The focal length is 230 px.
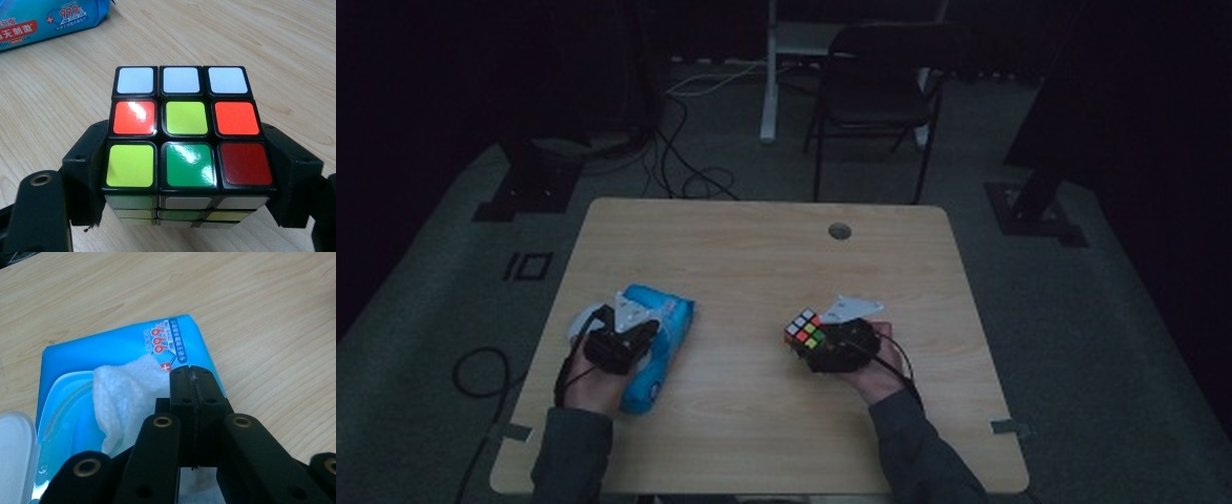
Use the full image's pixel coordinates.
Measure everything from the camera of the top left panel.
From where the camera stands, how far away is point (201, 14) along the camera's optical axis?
0.964 feet

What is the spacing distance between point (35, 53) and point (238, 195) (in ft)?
0.85

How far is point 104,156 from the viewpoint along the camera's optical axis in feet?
0.26

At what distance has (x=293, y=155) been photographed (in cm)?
7.3

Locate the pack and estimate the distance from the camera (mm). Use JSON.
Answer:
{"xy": [14, 20], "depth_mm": 218}

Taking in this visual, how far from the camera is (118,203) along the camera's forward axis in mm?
81

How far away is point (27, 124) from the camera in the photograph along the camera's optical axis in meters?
0.19

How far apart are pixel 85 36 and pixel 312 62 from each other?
25.5 cm

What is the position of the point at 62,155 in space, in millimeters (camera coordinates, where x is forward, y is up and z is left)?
(181, -24, 86)

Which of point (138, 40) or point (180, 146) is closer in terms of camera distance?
point (180, 146)

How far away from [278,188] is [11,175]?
0.18m

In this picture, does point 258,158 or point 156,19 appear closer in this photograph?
point 258,158

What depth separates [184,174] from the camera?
77 millimetres

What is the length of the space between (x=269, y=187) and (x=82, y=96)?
0.612ft

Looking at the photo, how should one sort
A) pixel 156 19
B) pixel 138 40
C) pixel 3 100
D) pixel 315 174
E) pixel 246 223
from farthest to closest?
1. pixel 156 19
2. pixel 138 40
3. pixel 3 100
4. pixel 246 223
5. pixel 315 174

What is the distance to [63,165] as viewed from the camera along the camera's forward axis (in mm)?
68

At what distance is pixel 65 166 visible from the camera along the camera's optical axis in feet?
0.22

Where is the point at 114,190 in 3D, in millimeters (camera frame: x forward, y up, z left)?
(74, -21, 18)
